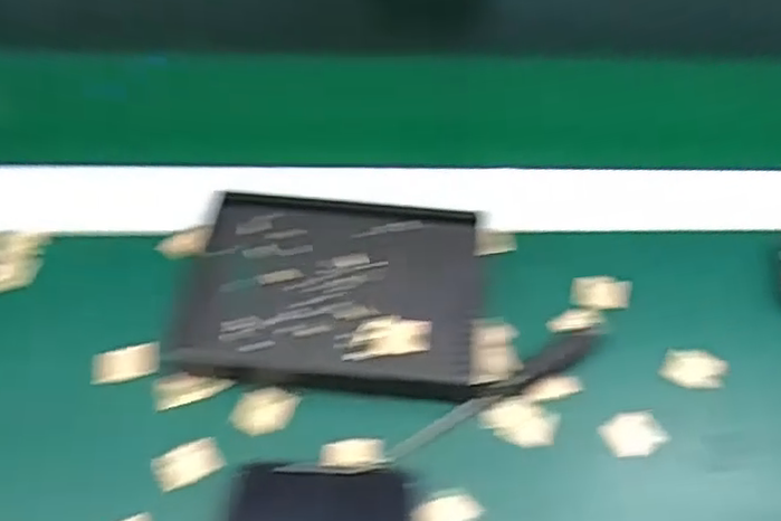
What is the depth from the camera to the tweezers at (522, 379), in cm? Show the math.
Edges: (394, 463), (596, 329)
True span across the view ≈ 10.8 cm
Apparent span = √((596 - 394)² + (463 - 329)²) = 242 px
Focal length ≈ 730 px
Depth = focal length × true span / apparent span = 730 × 10.8 / 242 = 32.6 cm
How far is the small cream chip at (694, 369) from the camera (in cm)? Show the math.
Edges: (664, 358), (723, 380)
True span across the view ≈ 2.9 cm
Apparent span = √((723 - 664)² + (380 - 358)²) = 63 px
Depth = focal length × true span / apparent span = 730 × 2.9 / 63 = 33.6 cm
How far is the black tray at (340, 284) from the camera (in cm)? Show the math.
Edges: (188, 284), (482, 307)
True span across the view ≈ 13.8 cm
Apparent span = √((482 - 188)² + (307 - 284)²) = 295 px
Depth = focal length × true span / apparent span = 730 × 13.8 / 295 = 34.1 cm
